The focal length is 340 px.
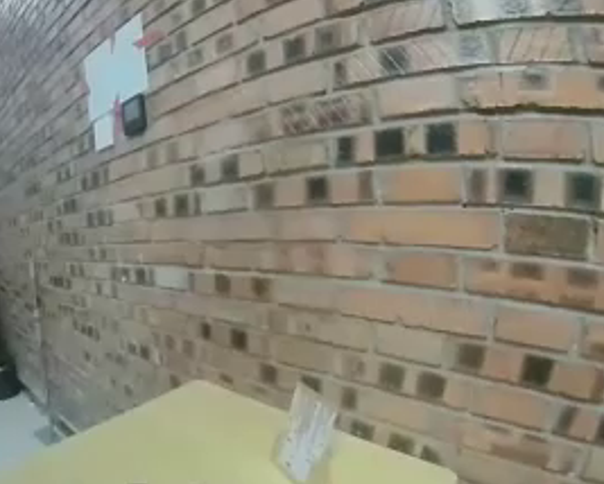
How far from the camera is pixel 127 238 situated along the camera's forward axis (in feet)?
2.890

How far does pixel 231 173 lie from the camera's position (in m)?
0.693

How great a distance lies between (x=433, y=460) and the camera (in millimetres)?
535

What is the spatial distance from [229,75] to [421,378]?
2.118ft

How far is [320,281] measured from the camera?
0.624m

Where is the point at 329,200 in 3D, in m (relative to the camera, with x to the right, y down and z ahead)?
(0.045, -0.069, 0.606)

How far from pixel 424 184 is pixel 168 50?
0.620 metres

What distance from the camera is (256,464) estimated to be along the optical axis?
494 millimetres

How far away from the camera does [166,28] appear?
2.404 ft

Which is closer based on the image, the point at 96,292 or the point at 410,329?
the point at 410,329

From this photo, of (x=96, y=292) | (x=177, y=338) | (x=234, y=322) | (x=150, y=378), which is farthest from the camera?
(x=96, y=292)

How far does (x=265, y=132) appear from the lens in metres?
0.648

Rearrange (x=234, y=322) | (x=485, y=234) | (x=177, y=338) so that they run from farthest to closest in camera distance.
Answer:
1. (x=177, y=338)
2. (x=234, y=322)
3. (x=485, y=234)

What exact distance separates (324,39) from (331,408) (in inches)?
22.63

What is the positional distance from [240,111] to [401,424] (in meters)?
0.637

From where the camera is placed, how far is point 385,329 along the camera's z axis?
0.573 metres

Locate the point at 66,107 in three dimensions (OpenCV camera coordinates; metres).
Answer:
(-0.748, -0.508, 0.981)

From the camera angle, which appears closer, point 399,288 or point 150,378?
point 399,288

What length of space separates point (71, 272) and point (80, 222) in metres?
0.233

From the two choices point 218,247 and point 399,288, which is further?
point 218,247

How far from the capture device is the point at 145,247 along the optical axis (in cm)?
85.0

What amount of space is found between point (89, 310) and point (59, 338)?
1.359 feet

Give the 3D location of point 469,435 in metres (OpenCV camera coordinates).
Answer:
(0.287, 0.285, 0.509)
